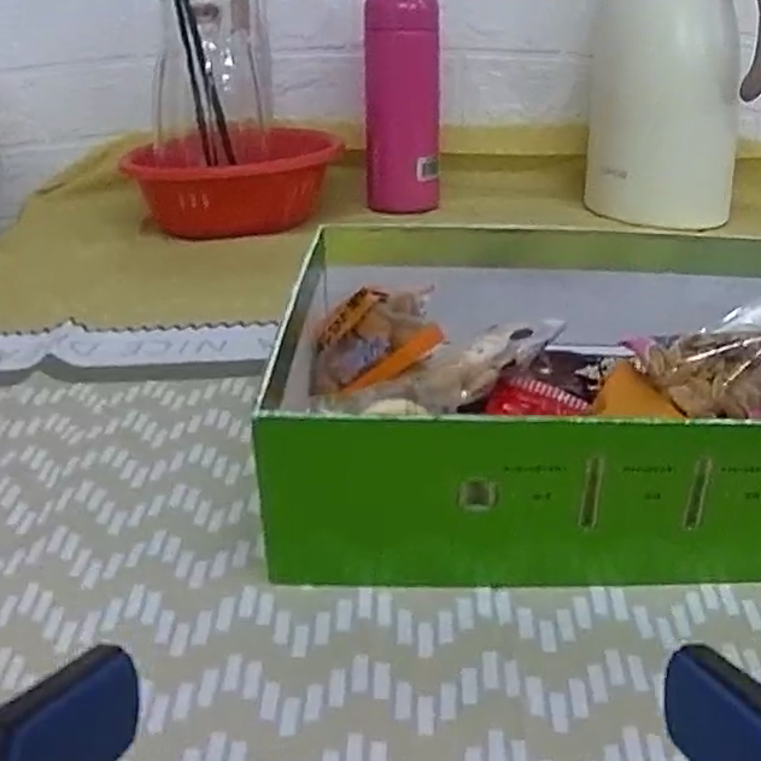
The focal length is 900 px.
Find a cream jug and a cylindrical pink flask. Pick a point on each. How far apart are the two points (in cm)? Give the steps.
Cream jug: at (665, 101), depth ≈ 68.6 cm
Cylindrical pink flask: at (402, 95), depth ≈ 70.5 cm
Difference in the image plane ≈ 21.6 cm
Depth difference = 70.5 - 68.6 = 1.9 cm
Total distance = √(difference in the image plane² + depth difference²) = √(21.6² + 1.9²) = 21.7 cm
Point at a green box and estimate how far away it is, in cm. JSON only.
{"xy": [628, 505], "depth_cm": 29.9}
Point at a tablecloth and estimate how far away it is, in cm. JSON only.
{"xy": [44, 481], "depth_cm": 37.2}
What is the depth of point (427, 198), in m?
0.750
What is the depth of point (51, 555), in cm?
32.7
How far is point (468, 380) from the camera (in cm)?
36.9
